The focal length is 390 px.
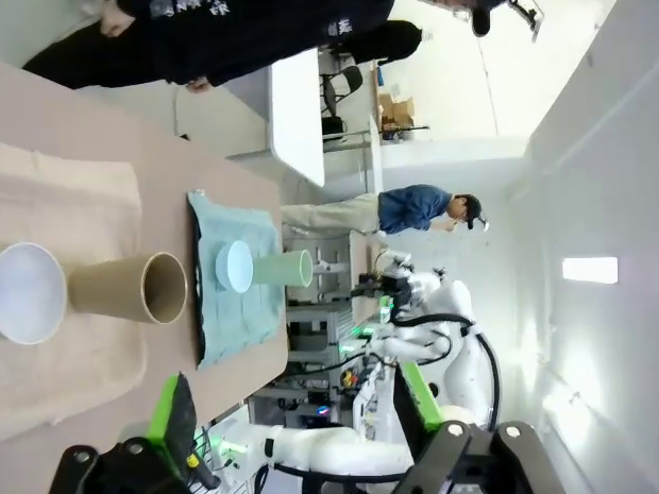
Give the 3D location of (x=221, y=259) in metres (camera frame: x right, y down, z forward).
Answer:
(-0.228, 0.027, 0.794)

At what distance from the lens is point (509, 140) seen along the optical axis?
4150mm

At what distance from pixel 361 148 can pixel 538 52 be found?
2.545m

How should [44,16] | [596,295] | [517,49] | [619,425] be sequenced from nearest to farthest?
[44,16], [619,425], [596,295], [517,49]

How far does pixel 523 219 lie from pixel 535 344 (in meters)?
1.631

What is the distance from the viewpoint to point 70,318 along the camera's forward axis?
1.456 feet

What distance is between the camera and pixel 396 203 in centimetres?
267.9

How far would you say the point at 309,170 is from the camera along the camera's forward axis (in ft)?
5.189

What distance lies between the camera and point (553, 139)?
3307mm

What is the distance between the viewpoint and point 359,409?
2.568 metres

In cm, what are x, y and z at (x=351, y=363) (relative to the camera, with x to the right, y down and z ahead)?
(15.9, 83.8, 268.2)

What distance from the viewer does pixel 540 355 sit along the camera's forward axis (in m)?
3.903

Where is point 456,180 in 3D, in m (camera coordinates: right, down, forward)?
(1.643, -0.869, 4.765)

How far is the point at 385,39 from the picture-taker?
13.942 ft

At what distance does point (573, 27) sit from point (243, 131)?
12.993 feet

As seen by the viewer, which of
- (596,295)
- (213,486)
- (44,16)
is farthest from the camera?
(596,295)

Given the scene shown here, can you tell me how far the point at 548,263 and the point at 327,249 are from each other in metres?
2.442

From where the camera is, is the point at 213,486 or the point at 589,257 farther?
the point at 589,257

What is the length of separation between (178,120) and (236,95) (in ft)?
2.876

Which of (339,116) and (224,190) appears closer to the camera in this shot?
(224,190)

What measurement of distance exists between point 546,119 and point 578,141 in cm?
86.0

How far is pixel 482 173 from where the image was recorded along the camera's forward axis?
459.2 centimetres

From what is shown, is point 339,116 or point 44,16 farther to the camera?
point 339,116
